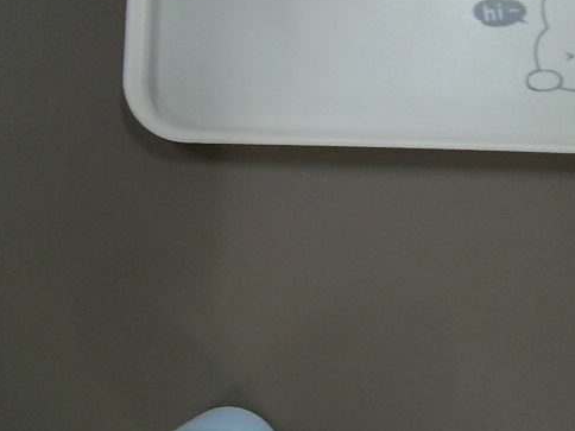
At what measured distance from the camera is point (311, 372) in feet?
0.961

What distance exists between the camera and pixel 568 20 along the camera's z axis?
11.96 inches

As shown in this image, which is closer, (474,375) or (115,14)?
(474,375)

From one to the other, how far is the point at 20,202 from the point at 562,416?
315 millimetres

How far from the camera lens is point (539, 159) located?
0.299 metres

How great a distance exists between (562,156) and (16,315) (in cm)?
31.0

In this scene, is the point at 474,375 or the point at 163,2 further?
the point at 163,2

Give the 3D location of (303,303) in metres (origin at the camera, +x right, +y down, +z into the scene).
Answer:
(0.009, 0.048, 0.296)

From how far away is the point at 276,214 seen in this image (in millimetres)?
300

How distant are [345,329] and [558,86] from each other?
6.93 inches

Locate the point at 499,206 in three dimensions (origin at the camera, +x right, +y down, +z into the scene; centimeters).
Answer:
(11.4, -0.5, 29.7)

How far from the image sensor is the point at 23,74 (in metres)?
0.311

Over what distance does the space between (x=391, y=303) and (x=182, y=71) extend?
0.563 ft

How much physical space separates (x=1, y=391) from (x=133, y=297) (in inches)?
3.48

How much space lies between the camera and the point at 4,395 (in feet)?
0.972

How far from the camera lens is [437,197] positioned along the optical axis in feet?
0.980

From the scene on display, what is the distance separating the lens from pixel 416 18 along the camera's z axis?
30.6cm

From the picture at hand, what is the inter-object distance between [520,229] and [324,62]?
140 millimetres

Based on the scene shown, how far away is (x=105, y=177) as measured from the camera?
1.000ft

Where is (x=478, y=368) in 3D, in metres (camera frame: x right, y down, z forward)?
(0.101, 0.081, 0.291)
